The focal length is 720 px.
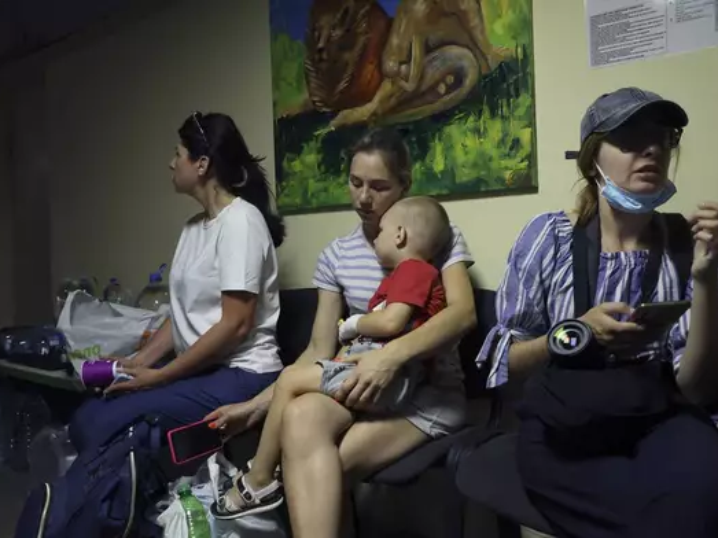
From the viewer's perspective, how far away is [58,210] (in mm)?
3862

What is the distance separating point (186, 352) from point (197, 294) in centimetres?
18

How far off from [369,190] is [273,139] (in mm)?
886

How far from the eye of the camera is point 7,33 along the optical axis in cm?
398

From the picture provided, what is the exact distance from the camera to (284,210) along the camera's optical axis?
2570mm

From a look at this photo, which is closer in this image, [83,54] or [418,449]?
[418,449]

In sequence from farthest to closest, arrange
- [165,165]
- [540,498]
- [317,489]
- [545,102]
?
[165,165] → [545,102] → [317,489] → [540,498]

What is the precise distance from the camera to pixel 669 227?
1.54 metres

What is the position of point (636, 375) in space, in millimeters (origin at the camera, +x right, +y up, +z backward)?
(477, -183, -1237)

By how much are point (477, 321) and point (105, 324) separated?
1.42 m

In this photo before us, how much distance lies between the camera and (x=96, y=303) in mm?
2649

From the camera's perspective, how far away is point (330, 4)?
2401 millimetres

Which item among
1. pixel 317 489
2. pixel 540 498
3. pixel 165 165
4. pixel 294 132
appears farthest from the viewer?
pixel 165 165

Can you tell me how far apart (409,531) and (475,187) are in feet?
3.52

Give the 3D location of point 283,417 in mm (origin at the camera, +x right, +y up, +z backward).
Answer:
(-168, -332, -1606)

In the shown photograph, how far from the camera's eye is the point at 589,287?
1522 millimetres

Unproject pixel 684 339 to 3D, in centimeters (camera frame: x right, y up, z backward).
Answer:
(66, -14, -145)

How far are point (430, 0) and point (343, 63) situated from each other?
374 mm

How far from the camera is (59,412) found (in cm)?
331

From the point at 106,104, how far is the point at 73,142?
0.39m

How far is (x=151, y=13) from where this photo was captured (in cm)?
316

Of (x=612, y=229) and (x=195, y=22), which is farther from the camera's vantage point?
(x=195, y=22)

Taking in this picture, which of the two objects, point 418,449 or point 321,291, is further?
point 321,291
